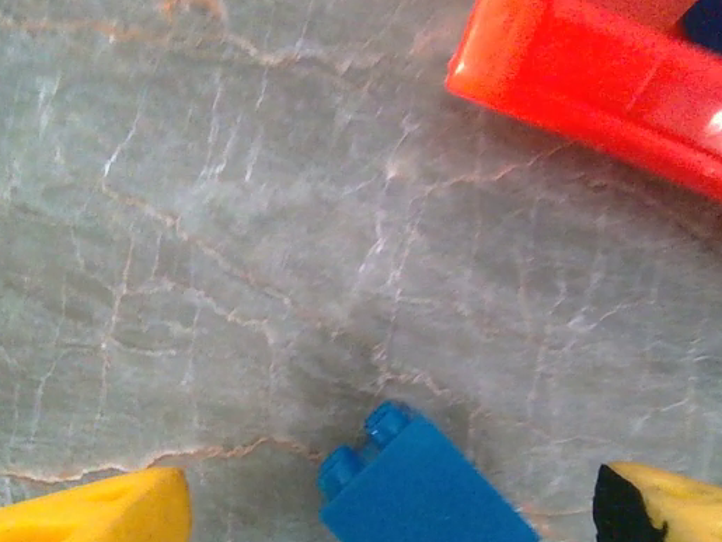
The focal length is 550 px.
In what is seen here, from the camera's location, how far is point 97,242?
15.5cm

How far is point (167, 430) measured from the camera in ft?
0.483

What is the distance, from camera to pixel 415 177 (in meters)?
0.162

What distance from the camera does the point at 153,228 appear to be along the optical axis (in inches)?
6.15

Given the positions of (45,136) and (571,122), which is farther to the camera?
(45,136)

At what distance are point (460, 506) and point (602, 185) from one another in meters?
0.103

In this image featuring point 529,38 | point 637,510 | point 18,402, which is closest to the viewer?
point 637,510

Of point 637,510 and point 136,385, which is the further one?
point 136,385

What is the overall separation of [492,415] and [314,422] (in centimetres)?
4.9

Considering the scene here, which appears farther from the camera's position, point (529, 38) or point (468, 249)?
point (468, 249)

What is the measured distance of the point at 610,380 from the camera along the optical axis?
0.506 feet

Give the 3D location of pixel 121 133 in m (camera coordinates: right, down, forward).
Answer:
(-0.068, -0.039, 0.160)

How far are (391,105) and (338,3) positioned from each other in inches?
1.43

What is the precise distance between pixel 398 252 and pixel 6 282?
10.8cm

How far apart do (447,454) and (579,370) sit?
0.188ft

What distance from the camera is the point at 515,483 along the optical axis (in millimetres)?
149

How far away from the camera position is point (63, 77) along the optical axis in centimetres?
16.2

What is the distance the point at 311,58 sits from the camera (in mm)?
167

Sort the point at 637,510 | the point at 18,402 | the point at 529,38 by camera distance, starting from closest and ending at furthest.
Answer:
the point at 637,510 < the point at 529,38 < the point at 18,402

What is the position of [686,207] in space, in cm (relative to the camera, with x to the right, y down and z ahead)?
(9.9, -1.9, 16.4)

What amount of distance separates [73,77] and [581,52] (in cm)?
13.9

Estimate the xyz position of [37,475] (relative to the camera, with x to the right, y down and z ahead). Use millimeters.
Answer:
(-85, 54, 144)

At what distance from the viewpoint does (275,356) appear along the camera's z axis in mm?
152
